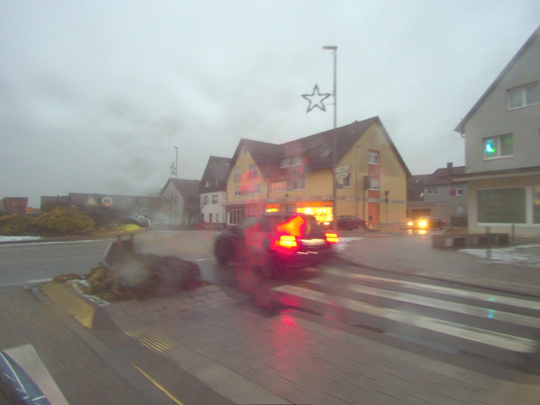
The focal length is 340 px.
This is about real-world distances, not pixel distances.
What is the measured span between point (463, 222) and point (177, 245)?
20909 millimetres

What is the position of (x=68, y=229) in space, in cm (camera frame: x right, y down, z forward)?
(-899, 118, 1530)

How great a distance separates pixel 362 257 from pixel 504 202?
15626mm

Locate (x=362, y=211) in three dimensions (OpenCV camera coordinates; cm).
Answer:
(985, 92, 3545)

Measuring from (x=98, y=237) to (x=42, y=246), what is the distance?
8.83 ft

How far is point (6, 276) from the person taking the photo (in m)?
7.72

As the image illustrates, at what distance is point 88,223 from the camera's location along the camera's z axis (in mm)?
15977

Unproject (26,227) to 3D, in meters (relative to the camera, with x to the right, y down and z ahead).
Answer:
(-10.74, 1.08, 15.11)

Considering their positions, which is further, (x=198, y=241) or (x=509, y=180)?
(x=509, y=180)

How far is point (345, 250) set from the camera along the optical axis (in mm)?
7256

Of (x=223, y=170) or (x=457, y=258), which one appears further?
(x=223, y=170)

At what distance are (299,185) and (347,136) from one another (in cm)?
759

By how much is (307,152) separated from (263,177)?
7837mm

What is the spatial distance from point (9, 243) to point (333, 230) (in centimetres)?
1310

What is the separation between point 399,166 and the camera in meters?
39.5

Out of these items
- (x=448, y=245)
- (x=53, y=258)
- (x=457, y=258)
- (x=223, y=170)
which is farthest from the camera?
(x=223, y=170)

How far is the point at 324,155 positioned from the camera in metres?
36.5

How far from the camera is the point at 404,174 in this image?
40.0 meters

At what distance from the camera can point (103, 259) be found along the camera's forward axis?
10284mm

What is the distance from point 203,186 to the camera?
62836 mm

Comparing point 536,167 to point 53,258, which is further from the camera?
point 536,167

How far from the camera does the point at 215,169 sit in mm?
58823

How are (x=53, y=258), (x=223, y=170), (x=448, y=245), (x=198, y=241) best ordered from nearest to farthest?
(x=53, y=258) → (x=448, y=245) → (x=198, y=241) → (x=223, y=170)
